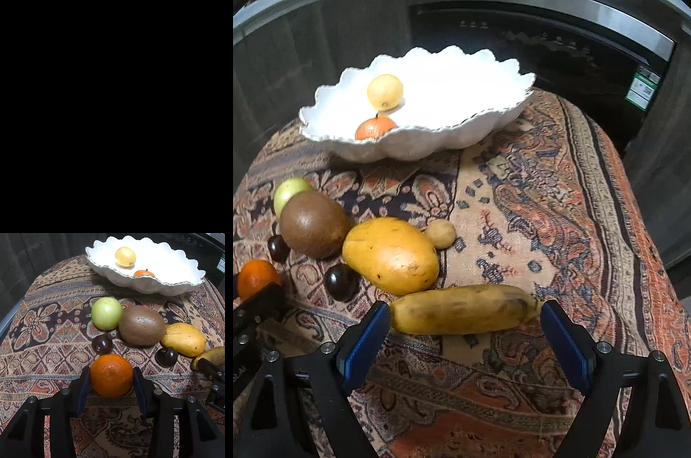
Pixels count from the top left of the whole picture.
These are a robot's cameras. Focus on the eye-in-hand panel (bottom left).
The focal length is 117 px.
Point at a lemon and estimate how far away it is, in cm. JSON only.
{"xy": [125, 257], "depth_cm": 22.5}
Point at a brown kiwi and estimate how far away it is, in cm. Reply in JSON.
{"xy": [142, 325], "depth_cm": 12.9}
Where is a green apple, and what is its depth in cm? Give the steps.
Location: (106, 313)
Opposite edges: (100, 329), (111, 297)
Apparent size = sqrt((111 - 100)^2 + (329 - 297)^2) = 34 px
True size: about 4.8 cm
Distance from the camera = focal length * true size / apparent size = 117 * 4.8 / 34 = 16.5 cm
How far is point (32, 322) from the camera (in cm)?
18.6
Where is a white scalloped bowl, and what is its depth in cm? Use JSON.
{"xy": [151, 287], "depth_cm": 15.9}
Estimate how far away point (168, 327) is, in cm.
15.3
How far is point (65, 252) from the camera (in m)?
0.353
